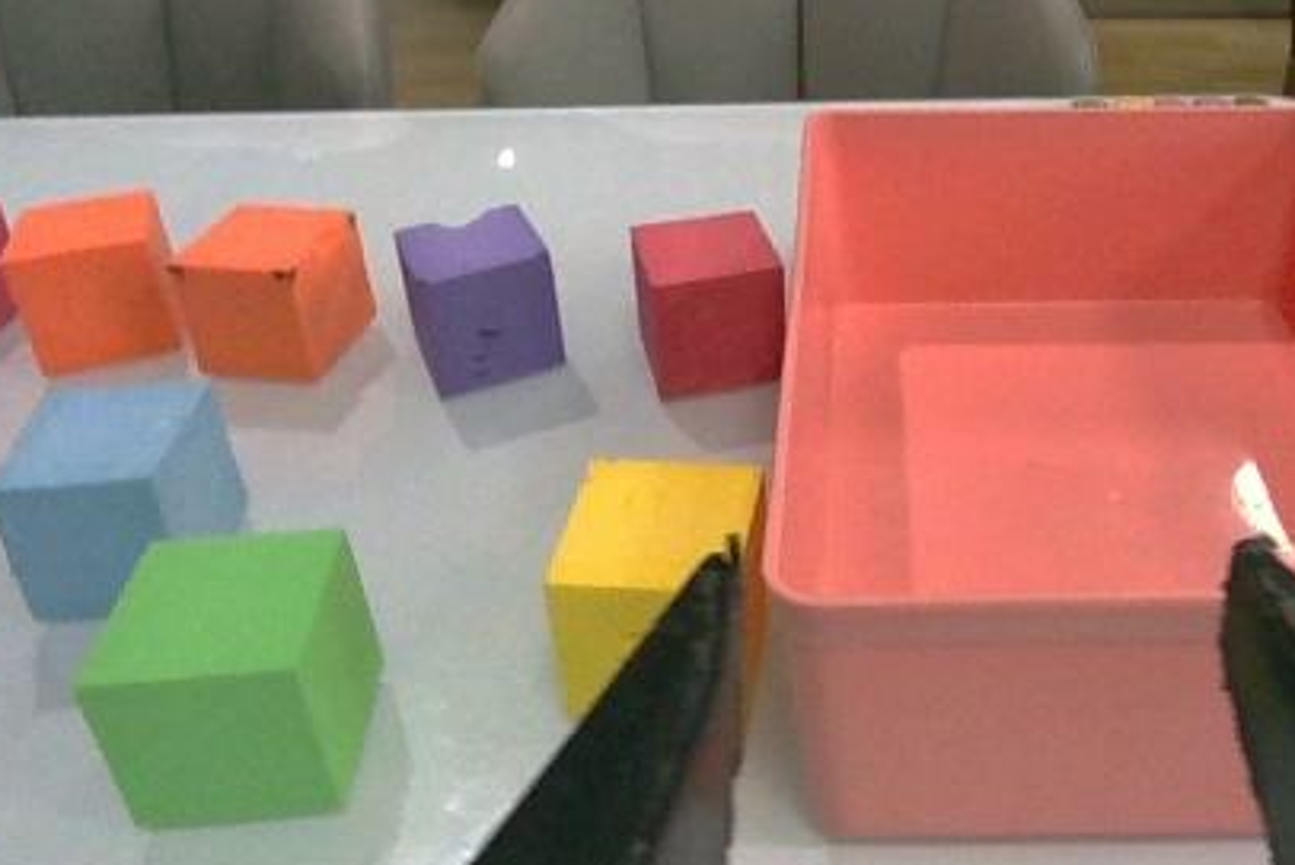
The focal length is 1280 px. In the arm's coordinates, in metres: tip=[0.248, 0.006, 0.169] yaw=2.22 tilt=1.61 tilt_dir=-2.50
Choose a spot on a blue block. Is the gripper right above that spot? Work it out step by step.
Blue block: pixel (116, 467)
Going straight down, the gripper lands: below the image
Error right in the image ≈ -0.259 m
Error up in the image ≈ 0.281 m
Image right, in the arm's axes = (cos(yaw), sin(yaw)) = (cos(2.22), sin(2.22)) = (-0.605, 0.797)
Image up, in the arm's axes = (-sin(yaw), cos(yaw)) = (-0.797, -0.605)
Move = error right × image right + error up × image up = -0.259 × (-0.605, 0.797) + 0.281 × (-0.797, -0.605) = (-0.067, -0.376) m
Target = tip + move = (0.248, 0.006) + (-0.067, -0.376) = (0.181, -0.370) m
Length of the move = √((-0.067)² + (-0.376)²) = 0.382 m
Lined up (within 0.02 m)? 0.382 ≥ 0.02, so no
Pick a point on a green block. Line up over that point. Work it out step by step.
Green block: pixel (224, 691)
Going straight down, the gripper lands: below the image
Error right in the image ≈ -0.185 m
Error up in the image ≈ 0.188 m
Image right, in the arm's axes = (cos(yaw), sin(yaw)) = (cos(2.22), sin(2.22)) = (-0.605, 0.797)
Image up, in the arm's axes = (-sin(yaw), cos(yaw)) = (-0.797, -0.605)
Move = error right × image right + error up × image up = -0.185 × (-0.605, 0.797) + 0.188 × (-0.797, -0.605) = (-0.038, -0.261) m
Target = tip + move = (0.248, 0.006) + (-0.038, -0.261) = (0.210, -0.255) m
Length of the move = √((-0.038)² + (-0.261)²) = 0.264 m
Lined up to begin with (within 0.02 m)? 0.264 ≥ 0.02, so no
